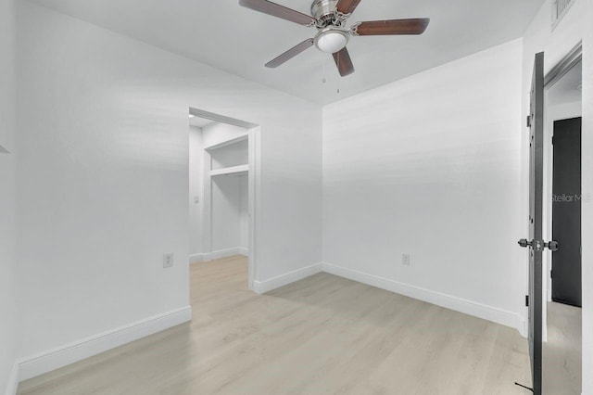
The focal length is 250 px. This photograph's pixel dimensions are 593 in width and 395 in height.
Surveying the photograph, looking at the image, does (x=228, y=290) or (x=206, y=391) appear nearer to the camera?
(x=206, y=391)

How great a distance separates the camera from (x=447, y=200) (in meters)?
2.67

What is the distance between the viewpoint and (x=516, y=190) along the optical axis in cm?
226

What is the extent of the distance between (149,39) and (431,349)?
11.3ft

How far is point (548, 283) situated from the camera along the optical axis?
2119mm

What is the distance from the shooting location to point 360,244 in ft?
11.3

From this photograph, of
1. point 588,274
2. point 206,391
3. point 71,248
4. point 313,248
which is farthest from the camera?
point 313,248

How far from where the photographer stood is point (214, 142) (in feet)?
14.7

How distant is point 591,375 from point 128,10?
3384mm

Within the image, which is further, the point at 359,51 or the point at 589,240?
the point at 359,51

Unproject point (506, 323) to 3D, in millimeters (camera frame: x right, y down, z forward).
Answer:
(1917, 1147, 2305)

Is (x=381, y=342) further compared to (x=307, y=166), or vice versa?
(x=307, y=166)

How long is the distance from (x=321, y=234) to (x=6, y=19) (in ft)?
11.7

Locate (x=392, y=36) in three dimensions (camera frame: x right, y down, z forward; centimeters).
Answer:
(82, -137, 216)

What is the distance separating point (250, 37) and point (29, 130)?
175 cm

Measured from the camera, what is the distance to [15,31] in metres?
1.63

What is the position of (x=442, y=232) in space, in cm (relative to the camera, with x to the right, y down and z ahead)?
(157, 37, 272)

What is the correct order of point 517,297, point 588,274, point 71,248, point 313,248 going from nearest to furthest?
point 588,274, point 71,248, point 517,297, point 313,248

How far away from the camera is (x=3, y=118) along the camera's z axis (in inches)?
50.3

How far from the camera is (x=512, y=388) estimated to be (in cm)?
157

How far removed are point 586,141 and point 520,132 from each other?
49.9 inches

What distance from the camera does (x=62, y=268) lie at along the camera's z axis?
1841 mm

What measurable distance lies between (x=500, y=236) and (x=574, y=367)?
1028mm
